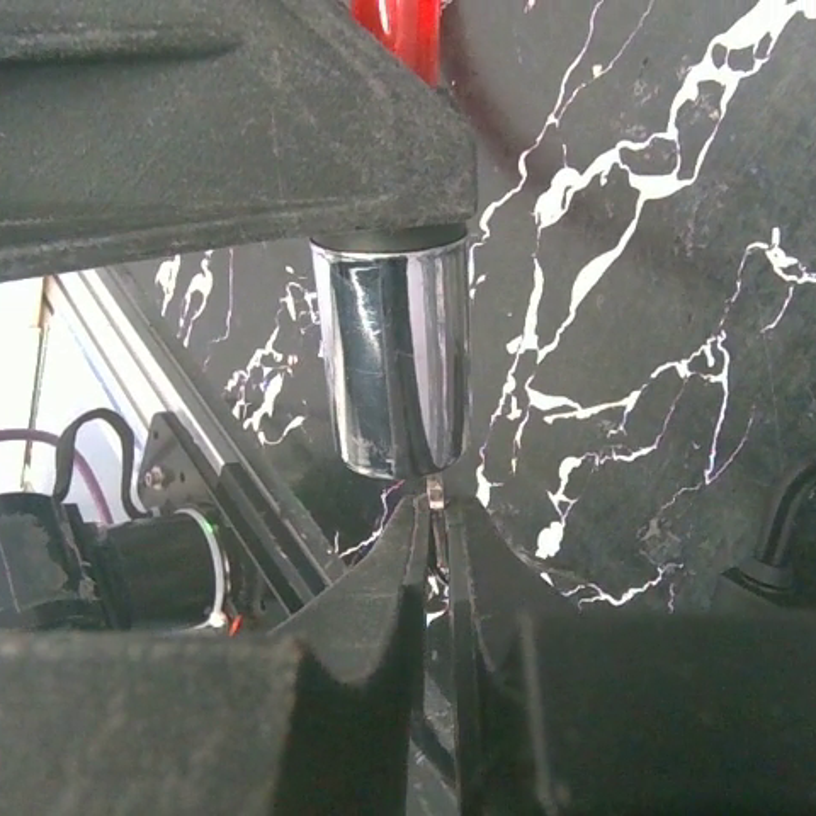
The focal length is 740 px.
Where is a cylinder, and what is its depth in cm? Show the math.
Location: (393, 279)
Edge pixels: (324, 362), (468, 348)
Size in pixels = √((468 − 324)² + (362 − 348)²) = 145 px
Real size ≈ 2.3 cm
Distance = focal length × real size / size in pixels = 740 × 2.3 / 145 = 11.7 cm
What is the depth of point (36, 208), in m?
0.087
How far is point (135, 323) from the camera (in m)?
0.472
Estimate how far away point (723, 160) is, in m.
0.193
